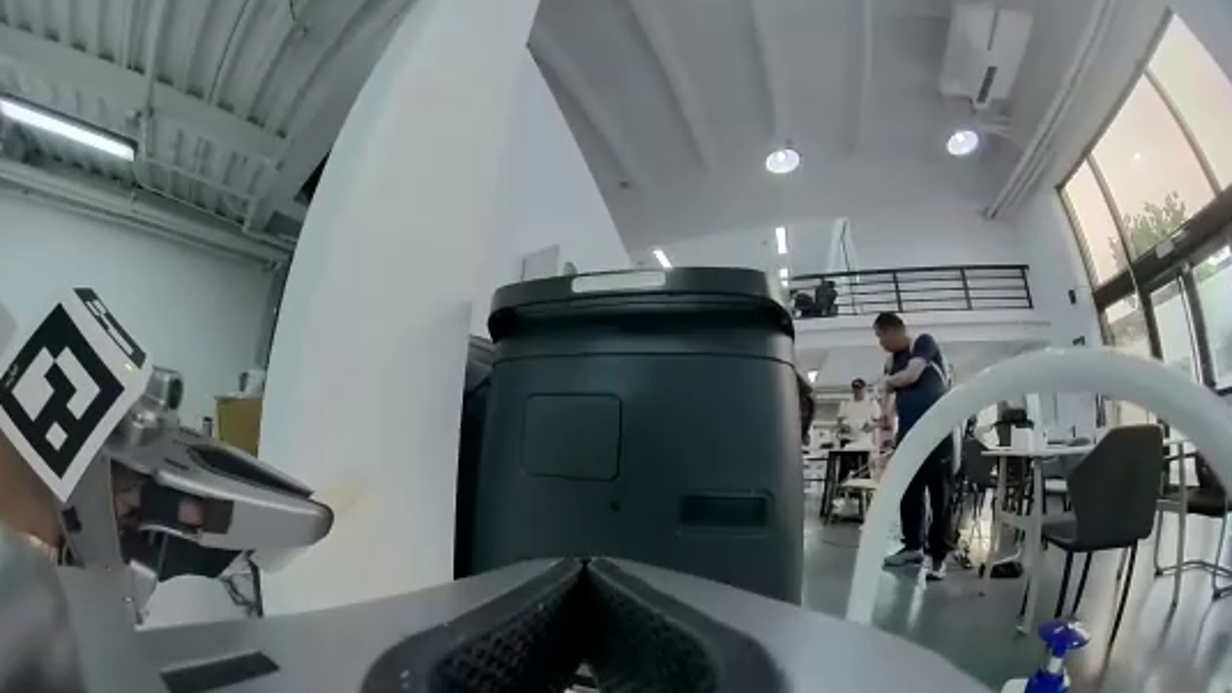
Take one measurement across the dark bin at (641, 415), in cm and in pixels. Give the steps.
Actual size ≈ 49.9 cm
Opposite edges: (485, 410), (797, 438)
Size in pixels = √((797 − 485)² + (438 − 410)²) = 313 px
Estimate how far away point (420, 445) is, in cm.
45.8
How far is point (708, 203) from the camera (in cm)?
548.9
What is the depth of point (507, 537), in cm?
52.7
